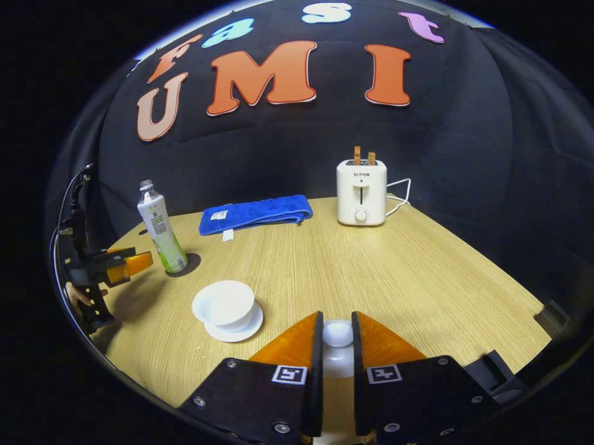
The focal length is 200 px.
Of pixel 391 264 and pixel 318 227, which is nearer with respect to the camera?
pixel 391 264

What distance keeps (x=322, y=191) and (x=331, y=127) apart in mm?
286

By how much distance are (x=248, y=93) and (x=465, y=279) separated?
84.4 centimetres

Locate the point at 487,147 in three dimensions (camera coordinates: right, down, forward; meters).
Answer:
(0.736, -0.365, 0.455)

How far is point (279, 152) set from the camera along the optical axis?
0.678 meters

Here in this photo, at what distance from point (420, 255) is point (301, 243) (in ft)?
0.900

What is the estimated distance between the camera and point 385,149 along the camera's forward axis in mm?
666

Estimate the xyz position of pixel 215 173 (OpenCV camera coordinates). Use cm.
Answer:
(-32.1, -21.3, 70.4)

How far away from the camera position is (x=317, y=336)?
4.24 inches

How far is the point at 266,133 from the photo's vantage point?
63.5 centimetres

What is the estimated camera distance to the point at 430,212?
2.486 ft

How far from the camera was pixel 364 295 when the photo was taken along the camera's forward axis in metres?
0.276

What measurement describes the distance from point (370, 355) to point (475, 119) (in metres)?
0.947

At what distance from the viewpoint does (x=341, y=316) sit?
0.789 ft

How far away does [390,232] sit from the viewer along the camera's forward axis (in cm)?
47.4

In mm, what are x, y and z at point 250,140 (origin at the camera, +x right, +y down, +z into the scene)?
(-179, -330, 647)

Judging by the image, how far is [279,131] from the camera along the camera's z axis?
2.079 feet

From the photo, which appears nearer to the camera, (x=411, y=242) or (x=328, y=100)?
(x=411, y=242)

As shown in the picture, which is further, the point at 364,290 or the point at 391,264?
the point at 391,264

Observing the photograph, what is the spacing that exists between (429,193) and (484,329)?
0.762 m

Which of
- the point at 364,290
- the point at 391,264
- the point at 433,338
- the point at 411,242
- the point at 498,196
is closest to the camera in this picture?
the point at 433,338

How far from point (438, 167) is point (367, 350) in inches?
34.55

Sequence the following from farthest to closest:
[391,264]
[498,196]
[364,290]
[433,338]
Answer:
[498,196]
[391,264]
[364,290]
[433,338]
